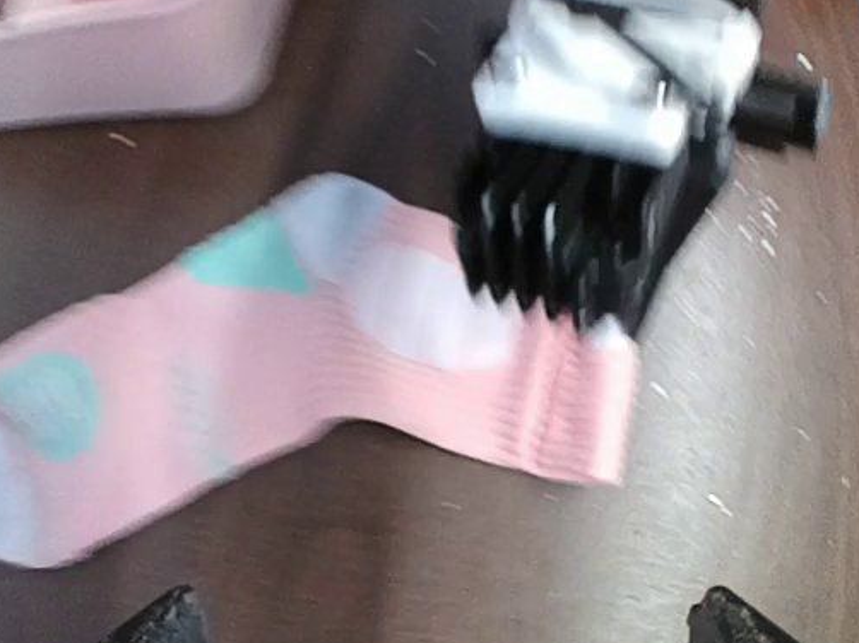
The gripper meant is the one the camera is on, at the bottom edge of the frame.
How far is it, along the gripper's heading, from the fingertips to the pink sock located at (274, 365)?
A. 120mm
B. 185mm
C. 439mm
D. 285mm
A. 120mm
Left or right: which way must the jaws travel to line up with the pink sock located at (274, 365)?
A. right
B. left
B. left
